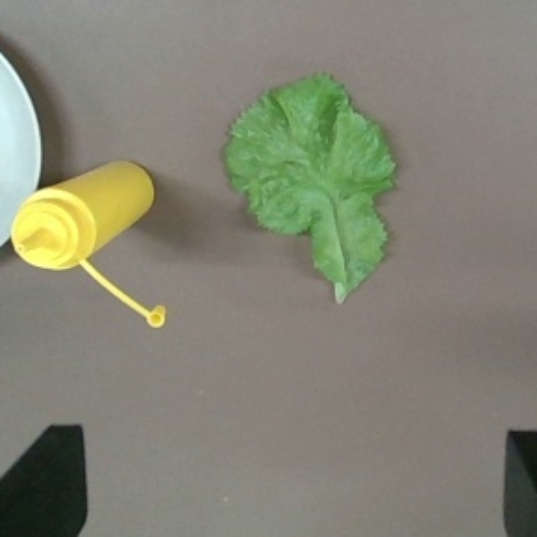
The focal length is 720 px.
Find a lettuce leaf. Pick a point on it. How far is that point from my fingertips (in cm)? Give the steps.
Where the fingertips would meet: pixel (301, 447), depth ≈ 16.4 cm
Lettuce leaf: pixel (312, 174), depth ≈ 52.8 cm
Ahead = object depth − fingertip depth = 52.8 − 16.4 = 36.4 cm
Right of the fingertips ≈ -1.6 cm
Down from the fingertips ≈ -6.8 cm
Straight-line distance = √(ahead² + right² + down²) = √(36.4² + (-1.6)² + (-6.8)²) = 37.1 cm
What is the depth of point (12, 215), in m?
0.534
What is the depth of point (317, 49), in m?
0.529
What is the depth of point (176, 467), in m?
0.589
